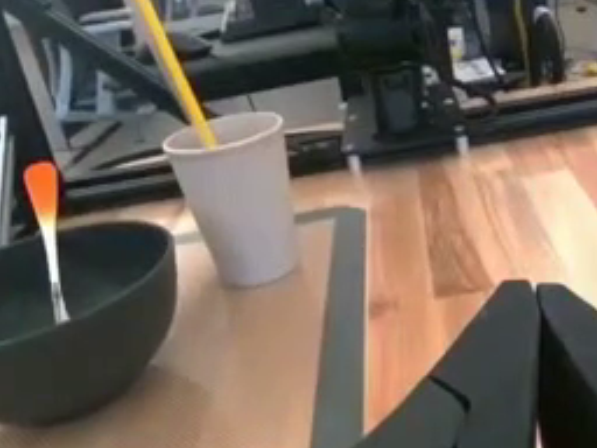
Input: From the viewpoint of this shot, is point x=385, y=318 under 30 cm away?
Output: No.
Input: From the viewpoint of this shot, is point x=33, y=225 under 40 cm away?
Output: No.
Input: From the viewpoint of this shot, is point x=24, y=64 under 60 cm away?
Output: No.
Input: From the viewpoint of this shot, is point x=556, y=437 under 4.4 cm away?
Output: No.
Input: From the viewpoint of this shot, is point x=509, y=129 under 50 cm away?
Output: No.
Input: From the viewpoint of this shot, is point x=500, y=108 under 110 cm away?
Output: Yes.
